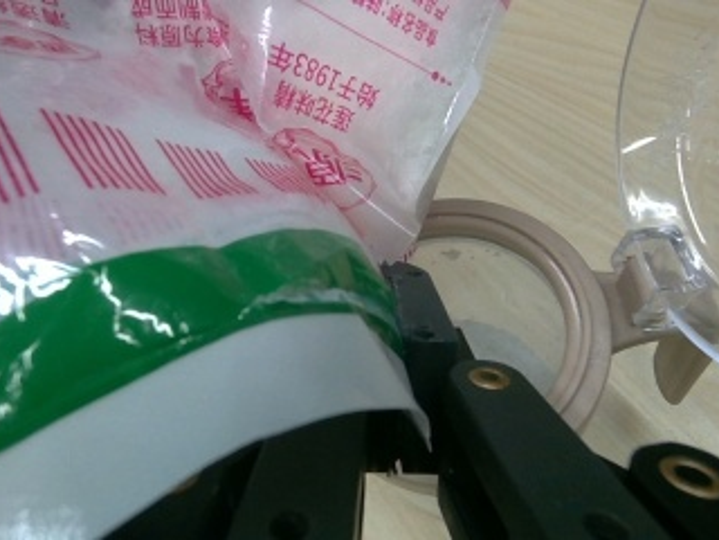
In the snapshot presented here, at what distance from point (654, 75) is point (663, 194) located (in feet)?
0.085

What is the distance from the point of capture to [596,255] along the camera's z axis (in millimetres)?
227

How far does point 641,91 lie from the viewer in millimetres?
107

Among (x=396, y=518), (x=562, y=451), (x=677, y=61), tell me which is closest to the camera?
(x=562, y=451)

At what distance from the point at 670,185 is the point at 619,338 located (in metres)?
0.038

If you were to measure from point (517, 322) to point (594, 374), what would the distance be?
27mm

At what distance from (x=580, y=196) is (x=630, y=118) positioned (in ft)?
0.468

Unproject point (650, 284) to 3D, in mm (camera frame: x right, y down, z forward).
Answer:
(64, 3, 111)

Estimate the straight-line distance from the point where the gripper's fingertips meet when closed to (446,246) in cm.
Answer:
4.2

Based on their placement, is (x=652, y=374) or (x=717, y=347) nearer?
(x=717, y=347)

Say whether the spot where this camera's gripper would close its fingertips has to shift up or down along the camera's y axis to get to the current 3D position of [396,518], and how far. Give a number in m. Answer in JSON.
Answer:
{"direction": "down", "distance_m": 0.090}

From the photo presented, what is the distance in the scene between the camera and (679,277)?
0.108 meters

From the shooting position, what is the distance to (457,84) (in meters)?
0.112

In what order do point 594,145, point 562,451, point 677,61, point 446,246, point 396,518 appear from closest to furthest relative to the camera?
1. point 562,451
2. point 677,61
3. point 446,246
4. point 396,518
5. point 594,145

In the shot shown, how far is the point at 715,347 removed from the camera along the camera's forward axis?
4.12 inches

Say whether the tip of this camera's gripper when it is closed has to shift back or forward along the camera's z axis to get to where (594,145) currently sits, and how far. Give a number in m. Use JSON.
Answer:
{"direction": "forward", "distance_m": 0.147}

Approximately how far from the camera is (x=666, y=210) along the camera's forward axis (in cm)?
11.2

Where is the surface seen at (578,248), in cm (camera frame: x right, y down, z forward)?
(10.2, -1.0, 23.1)

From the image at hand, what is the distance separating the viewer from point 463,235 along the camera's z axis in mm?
144

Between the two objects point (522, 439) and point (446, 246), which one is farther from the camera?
point (446, 246)

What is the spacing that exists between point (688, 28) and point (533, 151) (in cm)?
17.2

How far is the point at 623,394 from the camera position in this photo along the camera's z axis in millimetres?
194

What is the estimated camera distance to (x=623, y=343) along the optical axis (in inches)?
4.80

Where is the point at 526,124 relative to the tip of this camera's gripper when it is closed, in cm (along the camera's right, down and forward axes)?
(9.0, -8.8, 16.5)

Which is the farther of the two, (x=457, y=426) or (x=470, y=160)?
(x=470, y=160)

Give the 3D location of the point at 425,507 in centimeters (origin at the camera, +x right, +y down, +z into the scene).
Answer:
(2.5, 9.2, 18.9)

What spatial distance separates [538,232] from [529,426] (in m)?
0.084
